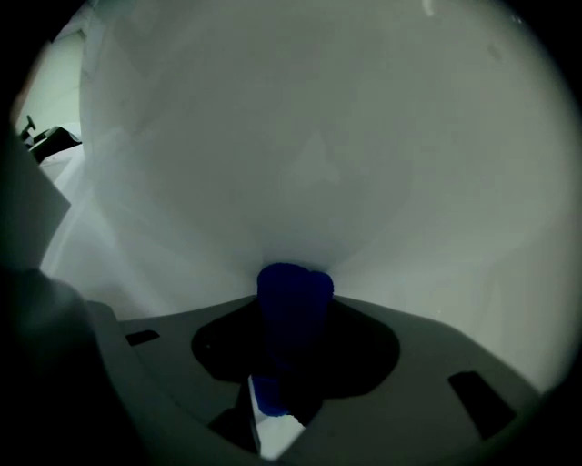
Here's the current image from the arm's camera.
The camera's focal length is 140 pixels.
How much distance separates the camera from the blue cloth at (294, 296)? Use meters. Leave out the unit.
0.078

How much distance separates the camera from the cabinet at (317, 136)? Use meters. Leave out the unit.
0.065

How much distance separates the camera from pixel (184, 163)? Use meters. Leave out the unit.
0.067

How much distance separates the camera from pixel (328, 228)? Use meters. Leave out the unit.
0.083

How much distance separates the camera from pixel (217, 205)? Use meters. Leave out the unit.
0.076

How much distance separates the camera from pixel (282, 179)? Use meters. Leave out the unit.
0.073

